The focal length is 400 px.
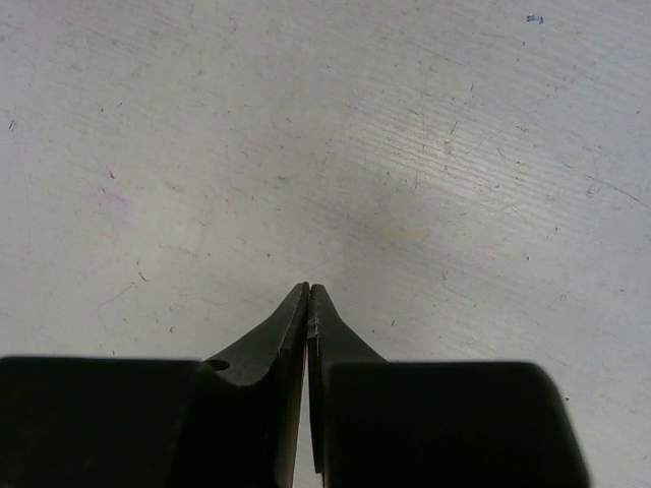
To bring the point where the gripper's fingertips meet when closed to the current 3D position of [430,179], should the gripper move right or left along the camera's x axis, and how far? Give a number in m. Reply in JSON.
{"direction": "right", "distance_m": 0.055}

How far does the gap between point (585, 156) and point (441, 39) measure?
0.08 m

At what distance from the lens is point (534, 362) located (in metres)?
0.19

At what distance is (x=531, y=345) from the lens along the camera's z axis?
18.6 centimetres

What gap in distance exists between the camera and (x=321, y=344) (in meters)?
0.09

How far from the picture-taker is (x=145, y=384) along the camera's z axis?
3.3 centimetres

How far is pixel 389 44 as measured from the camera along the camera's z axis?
17.8 cm

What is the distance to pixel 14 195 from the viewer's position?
0.23 metres

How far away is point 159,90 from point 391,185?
0.13m

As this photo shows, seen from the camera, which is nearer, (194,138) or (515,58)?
(515,58)

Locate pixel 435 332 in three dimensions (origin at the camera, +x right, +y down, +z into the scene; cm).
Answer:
(5.4, 4.0, 19.4)

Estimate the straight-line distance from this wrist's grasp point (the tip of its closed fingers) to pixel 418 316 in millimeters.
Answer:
70

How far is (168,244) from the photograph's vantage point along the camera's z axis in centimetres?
21.3

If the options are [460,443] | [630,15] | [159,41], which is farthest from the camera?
[159,41]

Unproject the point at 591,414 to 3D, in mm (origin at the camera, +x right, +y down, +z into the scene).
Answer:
(125, 77, 186)

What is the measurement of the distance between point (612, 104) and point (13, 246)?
31.6 cm

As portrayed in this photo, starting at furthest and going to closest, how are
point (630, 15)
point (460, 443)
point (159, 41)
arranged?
point (159, 41), point (630, 15), point (460, 443)

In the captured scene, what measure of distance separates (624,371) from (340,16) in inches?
8.19

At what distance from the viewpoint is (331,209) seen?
194mm

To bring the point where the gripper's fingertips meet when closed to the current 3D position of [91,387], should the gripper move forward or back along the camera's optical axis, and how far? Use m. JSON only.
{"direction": "back", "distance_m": 0.116}

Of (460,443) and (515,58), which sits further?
(515,58)

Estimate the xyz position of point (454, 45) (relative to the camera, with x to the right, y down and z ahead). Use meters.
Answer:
(0.056, -0.090, 0.174)

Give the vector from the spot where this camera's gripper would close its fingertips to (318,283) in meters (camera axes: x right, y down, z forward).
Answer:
(0.003, 0.000, 0.051)

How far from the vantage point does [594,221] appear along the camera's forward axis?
0.17 meters

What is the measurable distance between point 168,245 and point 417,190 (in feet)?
0.43

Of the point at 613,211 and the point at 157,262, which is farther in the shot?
the point at 157,262

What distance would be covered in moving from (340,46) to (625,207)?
0.14 meters
